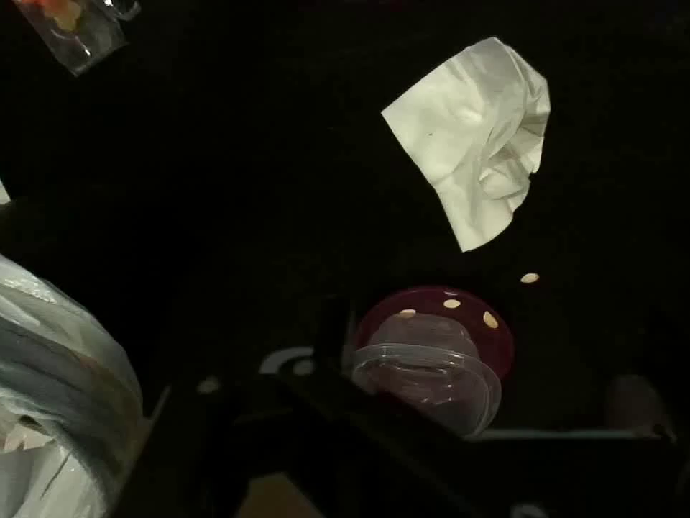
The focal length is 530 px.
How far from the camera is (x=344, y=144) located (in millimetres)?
503

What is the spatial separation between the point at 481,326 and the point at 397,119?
24.9 centimetres

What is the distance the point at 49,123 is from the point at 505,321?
517 mm

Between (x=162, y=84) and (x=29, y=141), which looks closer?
(x=162, y=84)

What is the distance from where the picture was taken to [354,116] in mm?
485

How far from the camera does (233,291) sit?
0.640 m

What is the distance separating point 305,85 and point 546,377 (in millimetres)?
444

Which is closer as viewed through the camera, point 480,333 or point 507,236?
point 507,236

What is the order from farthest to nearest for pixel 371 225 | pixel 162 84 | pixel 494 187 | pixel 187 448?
pixel 371 225, pixel 162 84, pixel 494 187, pixel 187 448

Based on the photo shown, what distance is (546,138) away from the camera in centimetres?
46.3

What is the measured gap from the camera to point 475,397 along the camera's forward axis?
597 millimetres

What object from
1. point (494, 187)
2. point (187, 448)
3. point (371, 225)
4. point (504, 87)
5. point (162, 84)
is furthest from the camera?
point (371, 225)

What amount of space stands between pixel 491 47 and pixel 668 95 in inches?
6.58

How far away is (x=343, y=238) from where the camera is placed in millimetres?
567

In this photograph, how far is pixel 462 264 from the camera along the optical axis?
1.833 ft

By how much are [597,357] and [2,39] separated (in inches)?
27.05

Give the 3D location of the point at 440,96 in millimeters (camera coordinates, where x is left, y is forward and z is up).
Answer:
(-84, 455, 142)

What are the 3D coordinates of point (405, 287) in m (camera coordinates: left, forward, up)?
(-0.069, 0.590, -0.032)

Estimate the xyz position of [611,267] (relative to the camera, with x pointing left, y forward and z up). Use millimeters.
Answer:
(-277, 527, -9)

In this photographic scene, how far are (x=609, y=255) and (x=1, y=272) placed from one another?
0.516 metres

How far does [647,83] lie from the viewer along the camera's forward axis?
16.52 inches

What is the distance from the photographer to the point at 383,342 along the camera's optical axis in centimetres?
54.1

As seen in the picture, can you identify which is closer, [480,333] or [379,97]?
[379,97]
